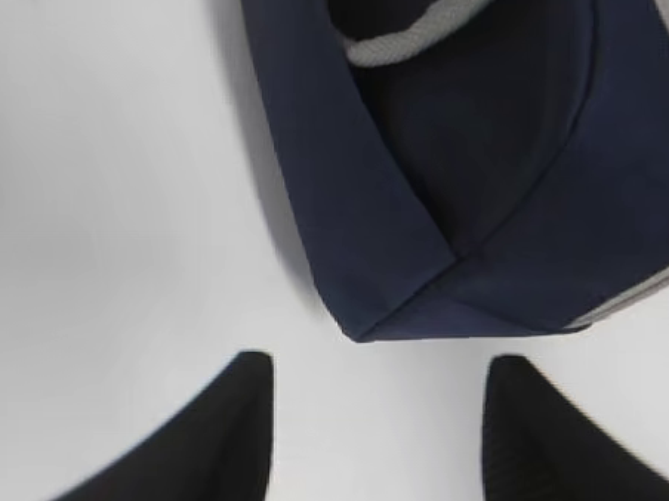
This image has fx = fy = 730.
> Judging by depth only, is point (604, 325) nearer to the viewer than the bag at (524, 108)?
No.
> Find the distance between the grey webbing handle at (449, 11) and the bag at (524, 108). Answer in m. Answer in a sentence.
That's roughly 0.042 m.
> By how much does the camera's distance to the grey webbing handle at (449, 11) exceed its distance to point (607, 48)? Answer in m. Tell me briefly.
About 0.032 m.
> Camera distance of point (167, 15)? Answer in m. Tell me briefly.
About 0.395 m from the camera.
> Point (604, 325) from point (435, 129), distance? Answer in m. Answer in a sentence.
I'd say 0.256 m.
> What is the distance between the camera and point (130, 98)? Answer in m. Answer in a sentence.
The camera is 0.381 m from point (130, 98).
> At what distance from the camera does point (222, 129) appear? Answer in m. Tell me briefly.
0.391 m or so.
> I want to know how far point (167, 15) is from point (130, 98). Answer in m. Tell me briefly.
Just about 0.052 m.
